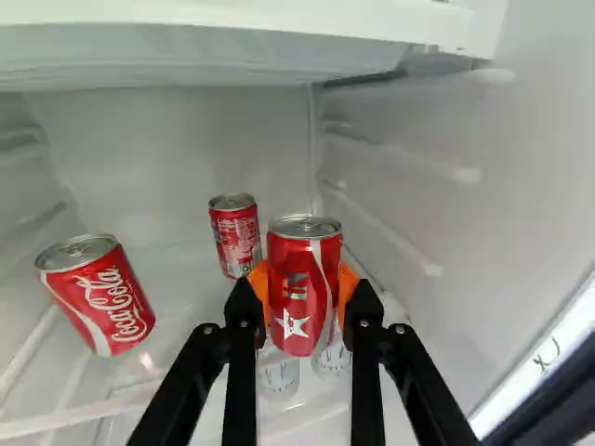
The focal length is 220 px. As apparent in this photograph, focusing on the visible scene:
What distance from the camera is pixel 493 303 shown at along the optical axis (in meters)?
0.157

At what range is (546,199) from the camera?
0.395ft

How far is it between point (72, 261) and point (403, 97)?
1.004 feet

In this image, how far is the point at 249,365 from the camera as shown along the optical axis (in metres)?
0.103

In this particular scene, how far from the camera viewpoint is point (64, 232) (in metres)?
0.285

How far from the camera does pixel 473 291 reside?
0.169 meters

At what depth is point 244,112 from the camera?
0.338 meters

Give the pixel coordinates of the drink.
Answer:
(303, 270)

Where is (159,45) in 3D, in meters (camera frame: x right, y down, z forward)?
(-0.061, -0.078, 0.088)

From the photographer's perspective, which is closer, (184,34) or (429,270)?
(184,34)

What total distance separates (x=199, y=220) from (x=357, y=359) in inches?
14.05

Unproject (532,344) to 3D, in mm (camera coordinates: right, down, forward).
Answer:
(146, 72, 139)

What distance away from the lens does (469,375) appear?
0.183m

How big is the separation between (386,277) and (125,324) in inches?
10.66

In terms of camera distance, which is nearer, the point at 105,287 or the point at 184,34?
the point at 184,34

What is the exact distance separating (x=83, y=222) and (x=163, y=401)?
372 mm

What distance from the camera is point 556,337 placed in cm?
13.0

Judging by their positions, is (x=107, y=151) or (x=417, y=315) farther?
(x=107, y=151)
